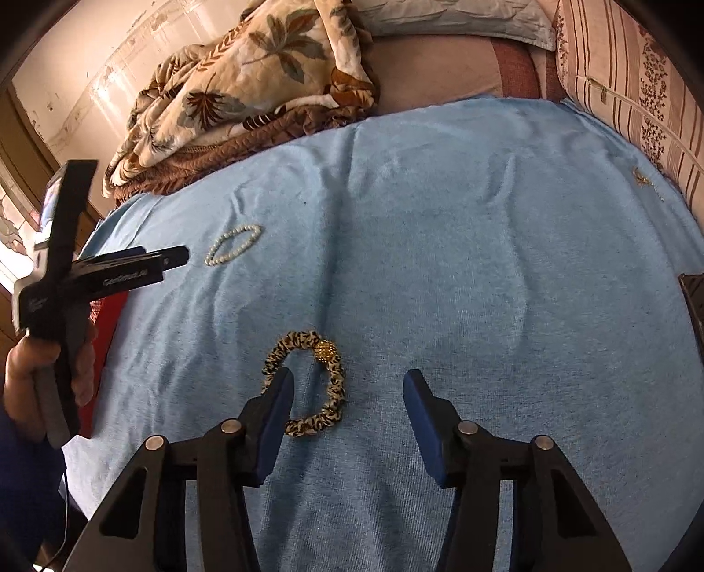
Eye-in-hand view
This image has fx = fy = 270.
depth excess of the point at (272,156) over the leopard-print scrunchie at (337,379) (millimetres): 242
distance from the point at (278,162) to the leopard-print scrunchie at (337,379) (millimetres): 352
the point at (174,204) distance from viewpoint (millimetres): 435
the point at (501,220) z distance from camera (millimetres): 187
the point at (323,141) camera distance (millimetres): 366
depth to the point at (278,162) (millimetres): 366
